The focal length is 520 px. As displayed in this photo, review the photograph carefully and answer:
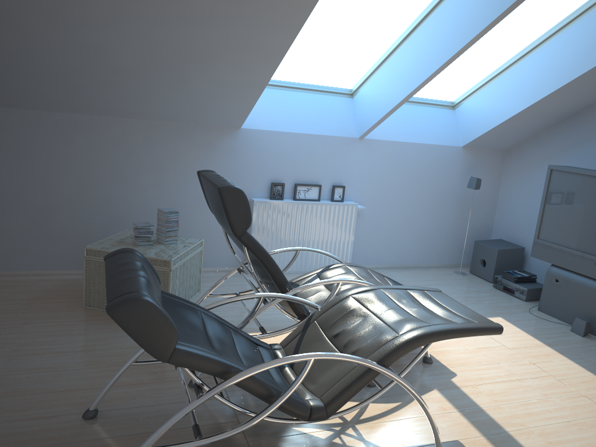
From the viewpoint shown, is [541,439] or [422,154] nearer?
[541,439]

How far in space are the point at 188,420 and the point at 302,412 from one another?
2.63 feet

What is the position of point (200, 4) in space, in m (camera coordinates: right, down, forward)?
(-0.63, -1.41, 3.32)

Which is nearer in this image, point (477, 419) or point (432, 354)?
point (477, 419)

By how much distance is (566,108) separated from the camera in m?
5.33

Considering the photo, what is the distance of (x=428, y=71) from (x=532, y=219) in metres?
2.56

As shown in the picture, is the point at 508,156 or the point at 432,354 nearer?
the point at 432,354

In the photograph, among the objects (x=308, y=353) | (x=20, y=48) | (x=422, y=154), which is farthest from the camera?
(x=422, y=154)

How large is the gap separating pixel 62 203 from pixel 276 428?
3.08 meters

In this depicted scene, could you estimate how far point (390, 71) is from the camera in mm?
5049

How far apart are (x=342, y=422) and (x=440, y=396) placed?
0.78 m

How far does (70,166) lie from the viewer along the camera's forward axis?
4695mm

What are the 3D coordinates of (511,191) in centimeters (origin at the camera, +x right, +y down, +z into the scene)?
(262, -39, 632)

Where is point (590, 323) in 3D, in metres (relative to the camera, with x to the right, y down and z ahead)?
(2.63, 0.90, 4.65)

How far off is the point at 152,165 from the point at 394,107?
2.40 meters

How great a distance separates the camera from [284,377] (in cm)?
274

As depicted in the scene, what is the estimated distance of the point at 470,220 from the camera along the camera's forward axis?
21.2 feet

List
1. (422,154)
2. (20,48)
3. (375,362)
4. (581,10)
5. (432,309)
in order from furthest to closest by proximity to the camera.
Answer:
1. (422,154)
2. (581,10)
3. (20,48)
4. (432,309)
5. (375,362)

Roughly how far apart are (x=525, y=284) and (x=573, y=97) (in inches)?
77.7

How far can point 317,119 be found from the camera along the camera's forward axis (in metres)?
5.53

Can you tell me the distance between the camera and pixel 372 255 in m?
6.06

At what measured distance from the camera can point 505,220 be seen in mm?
6415

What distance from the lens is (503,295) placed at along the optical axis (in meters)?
5.56
